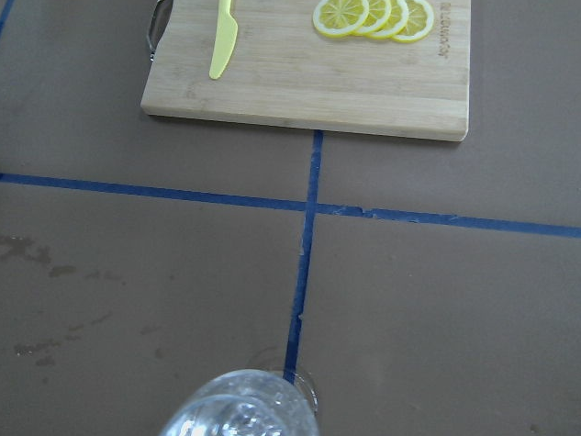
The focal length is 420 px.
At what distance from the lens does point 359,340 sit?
37.1 cm

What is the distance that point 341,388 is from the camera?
361 millimetres

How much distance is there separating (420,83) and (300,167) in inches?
5.78

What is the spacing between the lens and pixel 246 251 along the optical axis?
40.3cm

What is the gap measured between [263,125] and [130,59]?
0.587ft

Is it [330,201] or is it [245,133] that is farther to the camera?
[245,133]

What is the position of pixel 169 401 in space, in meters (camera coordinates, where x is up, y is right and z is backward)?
(-0.159, -0.105, -0.368)

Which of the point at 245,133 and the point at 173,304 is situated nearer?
the point at 173,304

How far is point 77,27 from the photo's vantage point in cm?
49.9

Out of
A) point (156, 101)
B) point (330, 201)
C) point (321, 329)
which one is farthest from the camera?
point (156, 101)

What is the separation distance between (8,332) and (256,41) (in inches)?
14.85

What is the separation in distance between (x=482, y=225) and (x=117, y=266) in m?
0.347

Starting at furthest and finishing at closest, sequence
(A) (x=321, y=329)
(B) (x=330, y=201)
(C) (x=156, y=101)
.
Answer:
(C) (x=156, y=101), (B) (x=330, y=201), (A) (x=321, y=329)

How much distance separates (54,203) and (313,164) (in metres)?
0.266

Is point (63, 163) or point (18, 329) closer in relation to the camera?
point (18, 329)

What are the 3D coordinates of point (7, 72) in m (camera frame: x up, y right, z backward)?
(0.168, -0.327, -0.487)

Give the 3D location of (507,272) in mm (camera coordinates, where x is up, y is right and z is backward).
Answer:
(-48, 193, -379)

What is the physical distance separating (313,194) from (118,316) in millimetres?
215

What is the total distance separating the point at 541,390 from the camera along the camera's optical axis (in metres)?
0.349

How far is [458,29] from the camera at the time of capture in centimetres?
43.8

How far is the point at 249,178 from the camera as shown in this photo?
0.425m

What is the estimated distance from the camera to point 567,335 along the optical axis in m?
0.360

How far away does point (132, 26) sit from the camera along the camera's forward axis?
494 millimetres
